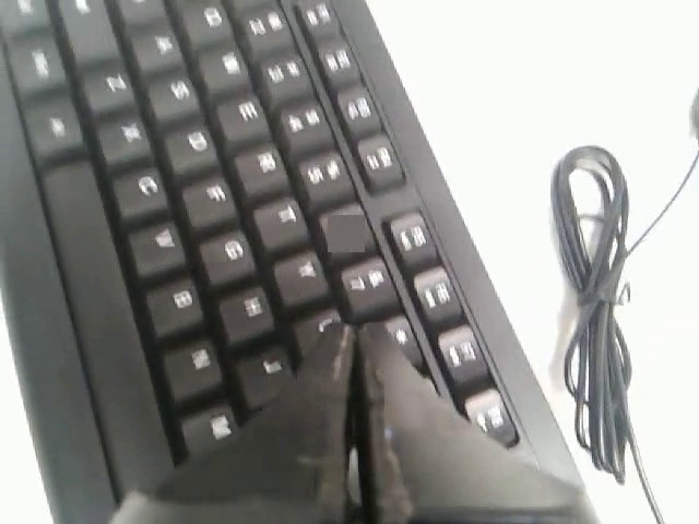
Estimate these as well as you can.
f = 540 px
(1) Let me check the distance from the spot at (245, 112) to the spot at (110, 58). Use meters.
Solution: Approximately 0.050m
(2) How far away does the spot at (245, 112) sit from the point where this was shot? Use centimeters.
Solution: Approximately 18.0cm
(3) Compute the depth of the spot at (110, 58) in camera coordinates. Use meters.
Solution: Approximately 0.183m
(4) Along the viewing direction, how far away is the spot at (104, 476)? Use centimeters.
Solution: Approximately 15.0cm
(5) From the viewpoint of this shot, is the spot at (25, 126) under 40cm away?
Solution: Yep
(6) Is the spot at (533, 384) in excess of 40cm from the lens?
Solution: Nope
